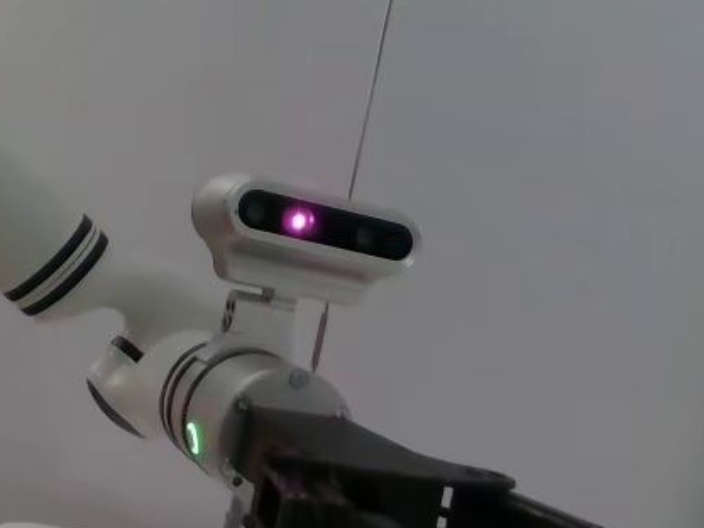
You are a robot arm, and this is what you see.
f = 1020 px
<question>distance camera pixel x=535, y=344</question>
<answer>Maybe 83.5 centimetres.</answer>
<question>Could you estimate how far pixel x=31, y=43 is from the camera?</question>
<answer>Maybe 75.6 centimetres.</answer>
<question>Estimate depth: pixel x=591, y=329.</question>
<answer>I'd estimate 83.8 centimetres.</answer>
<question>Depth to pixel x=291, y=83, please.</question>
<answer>Estimated at 78.0 centimetres.</answer>
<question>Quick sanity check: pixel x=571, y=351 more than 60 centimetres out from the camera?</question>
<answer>yes</answer>
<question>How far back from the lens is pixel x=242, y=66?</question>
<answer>It's about 77.4 centimetres away.</answer>
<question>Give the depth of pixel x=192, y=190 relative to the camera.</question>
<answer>Estimated at 78.5 centimetres.</answer>
